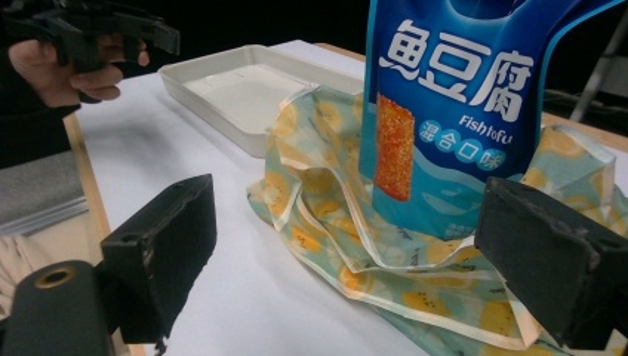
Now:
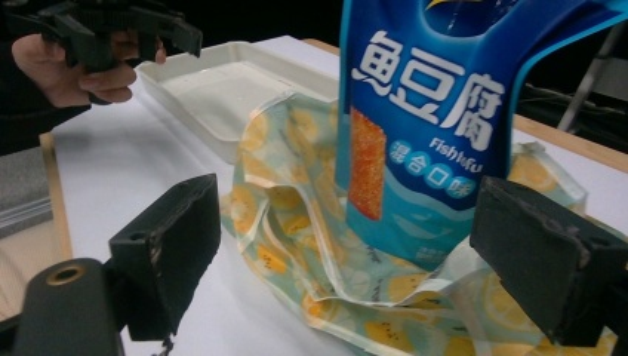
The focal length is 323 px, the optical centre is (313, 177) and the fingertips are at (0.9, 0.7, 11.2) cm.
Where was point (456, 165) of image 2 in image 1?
[487, 139]
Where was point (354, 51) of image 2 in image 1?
[381, 40]
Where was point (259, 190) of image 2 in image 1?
[293, 173]
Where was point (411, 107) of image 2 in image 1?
[439, 88]
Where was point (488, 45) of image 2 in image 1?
[514, 24]
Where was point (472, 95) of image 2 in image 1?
[500, 72]
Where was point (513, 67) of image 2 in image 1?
[542, 40]
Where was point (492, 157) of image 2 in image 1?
[522, 128]
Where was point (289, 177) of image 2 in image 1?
[321, 160]
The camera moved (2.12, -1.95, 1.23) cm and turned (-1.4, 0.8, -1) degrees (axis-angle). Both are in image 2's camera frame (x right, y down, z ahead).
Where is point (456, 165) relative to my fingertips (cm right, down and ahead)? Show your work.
Same point in image 1: (487, 139)
Lens distortion: small
Corrected for the turn = (487, 139) rotated by (1.4, -0.8, 1) degrees = (482, 134)
Shift in y = 134 - 165 = -31 px
Pixels from centre = 134 - 177 = -43 px
Depth = (focal length · move down - pixels from centre · move ahead) / shift = (323 · (-1.95) - (-43) · 1.23) / (-31) = (-629.85 - (-52.89)) / (-31) = -576.96 / (-31) = 18.6 cm
Right of the camera = (x - centre x) · depth / focal length = (456 - 313) · 18.6 / 323 = 8.2 cm
Down from the camera = (y - centre y) · depth / focal length = (165 - 177) · 18.6 / 323 = -0.7 cm
Offset = (right, down, depth) - fingertips = (8.2, -0.7, 18.6) - (0.9, 0.7, 11.2) = (7.3, -1.4, 7.4) cm
Between the fingers? no
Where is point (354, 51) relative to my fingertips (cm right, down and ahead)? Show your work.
Same point in image 1: (381, 40)
Lens distortion: small
Corrected for the turn = (381, 40) rotated by (1.4, -0.8, 1) degrees = (379, 32)
Shift in x = 379 - 354 = 25 px
Pixels from centre = 379 - 313 = 66 px
Depth = (focal length · move right - pixels from centre · move ahead) / shift = (323 · 2.12 - 66 · 1.23) / 25 = (684.76 - 81.18) / 25 = 603.58 / 25 = 24.1 cm
Right of the camera = (x - centre x) · depth / focal length = (354 - 313) · 24.1 / 323 = 3.1 cm
Down from the camera = (y - centre y) · depth / focal length = (51 - 177) · 24.1 / 323 = -9.4 cm
Offset = (right, down, depth) - fingertips = (3.1, -9.4, 24.1) - (0.9, 0.7, 11.2) = (2.2, -10.1, 12.9) cm
Between the fingers? no
